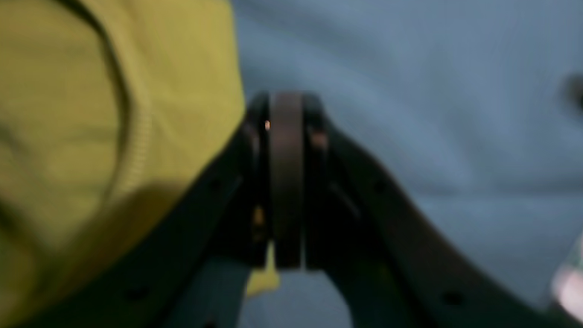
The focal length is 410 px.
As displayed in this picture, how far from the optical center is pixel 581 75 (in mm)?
242

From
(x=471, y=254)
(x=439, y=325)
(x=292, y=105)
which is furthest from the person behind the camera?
(x=471, y=254)

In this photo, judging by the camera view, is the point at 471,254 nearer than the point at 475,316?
No

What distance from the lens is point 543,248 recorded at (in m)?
0.225

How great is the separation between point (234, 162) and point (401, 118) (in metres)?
0.164

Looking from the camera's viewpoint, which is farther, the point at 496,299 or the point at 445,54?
the point at 445,54

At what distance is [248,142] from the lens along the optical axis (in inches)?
3.64

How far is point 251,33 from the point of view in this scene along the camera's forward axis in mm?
233

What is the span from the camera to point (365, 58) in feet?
0.770

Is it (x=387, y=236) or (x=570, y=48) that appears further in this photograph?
(x=570, y=48)

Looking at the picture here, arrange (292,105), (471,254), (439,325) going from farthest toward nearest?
(471,254)
(292,105)
(439,325)

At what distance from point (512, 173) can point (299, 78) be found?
0.434 ft

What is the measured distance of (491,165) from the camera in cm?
23.0

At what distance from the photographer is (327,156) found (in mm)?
92

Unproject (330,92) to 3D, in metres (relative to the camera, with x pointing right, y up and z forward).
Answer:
(0.022, 0.041, 0.231)

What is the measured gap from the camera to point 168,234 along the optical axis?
0.227ft

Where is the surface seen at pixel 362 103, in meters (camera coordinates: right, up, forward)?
(0.040, 0.035, 0.231)

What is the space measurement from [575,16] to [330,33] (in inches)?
6.14

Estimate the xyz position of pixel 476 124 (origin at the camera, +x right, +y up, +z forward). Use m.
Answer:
(0.107, 0.023, 0.233)

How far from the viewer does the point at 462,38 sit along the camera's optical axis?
9.48 inches

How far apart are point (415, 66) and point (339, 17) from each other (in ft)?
0.175

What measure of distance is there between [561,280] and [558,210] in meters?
0.038

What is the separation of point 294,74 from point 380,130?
0.190 feet
